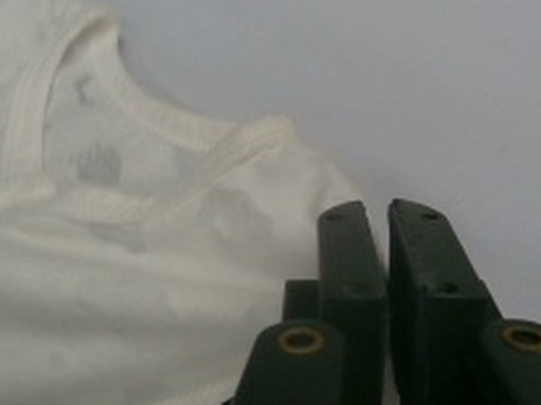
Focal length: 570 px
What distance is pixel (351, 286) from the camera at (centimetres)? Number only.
7.9
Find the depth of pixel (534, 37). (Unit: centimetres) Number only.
21.7
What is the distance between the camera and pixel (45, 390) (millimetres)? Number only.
146
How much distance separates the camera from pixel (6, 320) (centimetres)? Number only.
16.0
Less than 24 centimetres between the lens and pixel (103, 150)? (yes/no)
Yes.
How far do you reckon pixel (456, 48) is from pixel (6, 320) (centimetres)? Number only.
17.9
